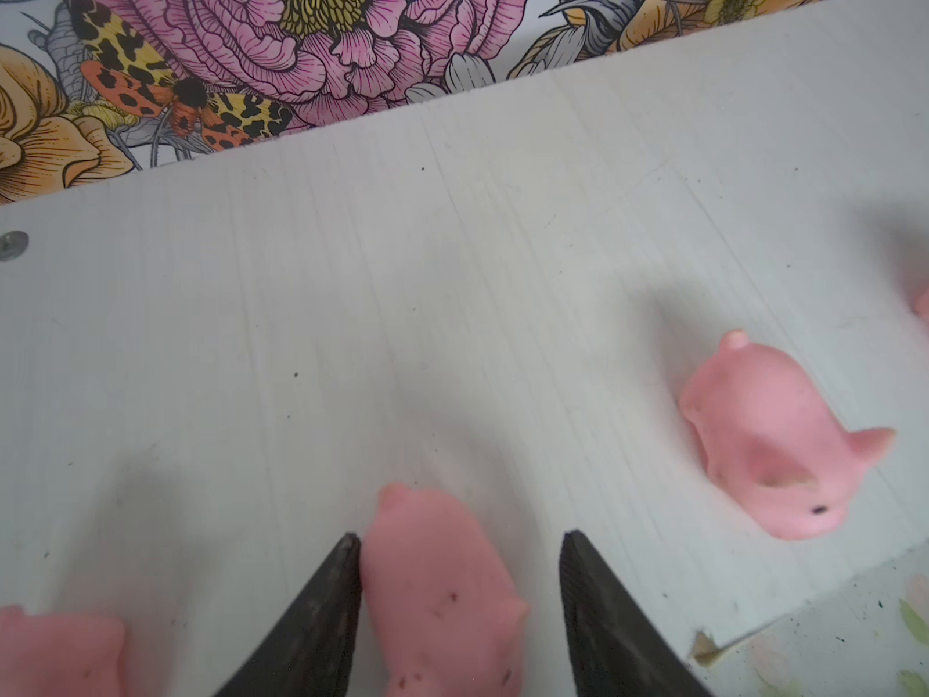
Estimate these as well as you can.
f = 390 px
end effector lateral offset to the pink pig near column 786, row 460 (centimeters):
right: 8
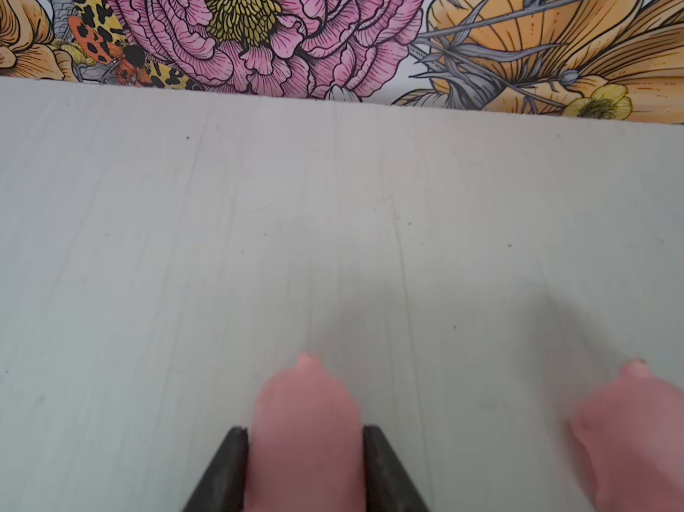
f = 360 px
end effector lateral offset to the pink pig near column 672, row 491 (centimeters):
right: 9
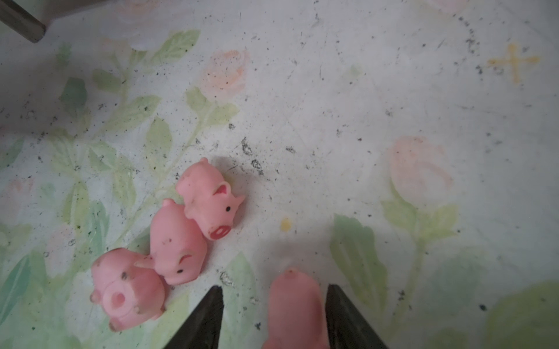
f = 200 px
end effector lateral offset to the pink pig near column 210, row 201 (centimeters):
left: 3
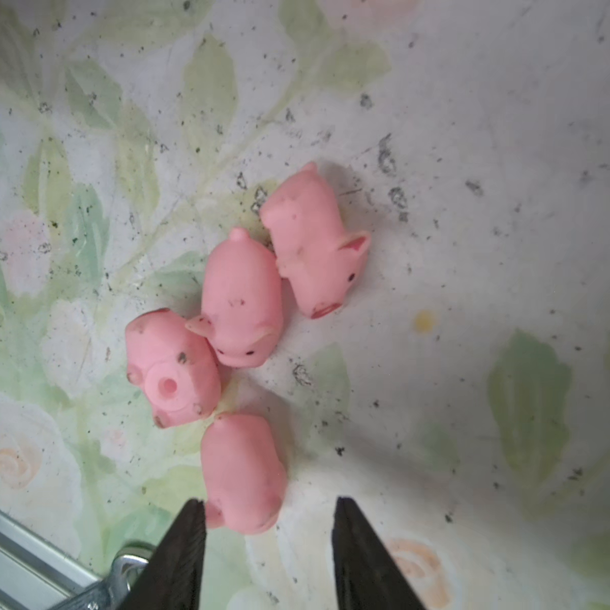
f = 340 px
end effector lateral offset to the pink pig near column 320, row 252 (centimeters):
right: 2
